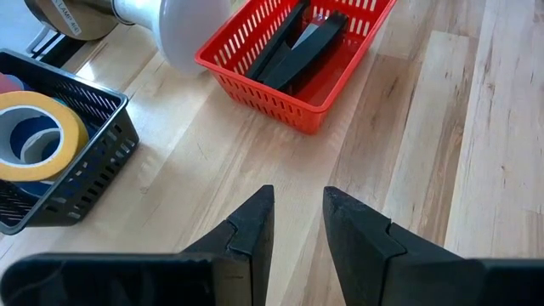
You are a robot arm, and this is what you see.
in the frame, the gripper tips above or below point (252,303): Above.
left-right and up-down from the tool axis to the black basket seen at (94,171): 14.8 cm left, 2.7 cm down.
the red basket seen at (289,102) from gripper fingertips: 11.0 cm.
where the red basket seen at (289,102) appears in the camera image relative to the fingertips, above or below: Above.
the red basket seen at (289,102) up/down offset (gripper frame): 2.3 cm up.
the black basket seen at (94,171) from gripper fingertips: 17.8 cm.
